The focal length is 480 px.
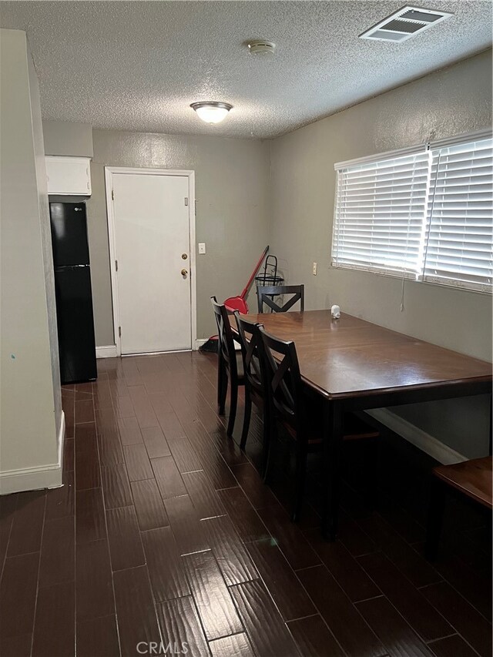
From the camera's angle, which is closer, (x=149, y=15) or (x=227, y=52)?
(x=149, y=15)

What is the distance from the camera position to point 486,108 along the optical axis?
256 centimetres

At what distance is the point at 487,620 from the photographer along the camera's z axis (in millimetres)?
1777

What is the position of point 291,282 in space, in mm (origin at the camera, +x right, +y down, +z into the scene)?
(485, -498, 5137)

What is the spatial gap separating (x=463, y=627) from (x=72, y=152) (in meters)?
4.62

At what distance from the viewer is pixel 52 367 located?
2.79 meters

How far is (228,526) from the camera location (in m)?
2.35

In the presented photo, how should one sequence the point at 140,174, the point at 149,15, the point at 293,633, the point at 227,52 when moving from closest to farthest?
the point at 293,633, the point at 149,15, the point at 227,52, the point at 140,174

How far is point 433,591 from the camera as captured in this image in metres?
1.93

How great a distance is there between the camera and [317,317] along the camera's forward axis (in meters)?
3.82

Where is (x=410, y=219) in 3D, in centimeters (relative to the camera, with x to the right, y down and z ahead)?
(111, -74, 324)

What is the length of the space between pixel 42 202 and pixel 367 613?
2.63m

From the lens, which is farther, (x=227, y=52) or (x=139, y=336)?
(x=139, y=336)

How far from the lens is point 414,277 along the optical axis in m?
3.19

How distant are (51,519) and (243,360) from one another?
52.7 inches

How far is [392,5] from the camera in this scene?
2.02 m

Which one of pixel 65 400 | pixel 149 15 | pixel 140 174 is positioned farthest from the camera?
pixel 140 174

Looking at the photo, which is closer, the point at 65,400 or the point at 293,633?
the point at 293,633

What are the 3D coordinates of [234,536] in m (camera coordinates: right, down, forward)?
(-0.06, 0.99, 2.28)

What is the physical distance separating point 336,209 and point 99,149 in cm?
249

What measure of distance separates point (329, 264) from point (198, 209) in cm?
180

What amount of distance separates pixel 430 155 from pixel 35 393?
2.76m

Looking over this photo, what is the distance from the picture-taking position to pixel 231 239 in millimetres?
5520
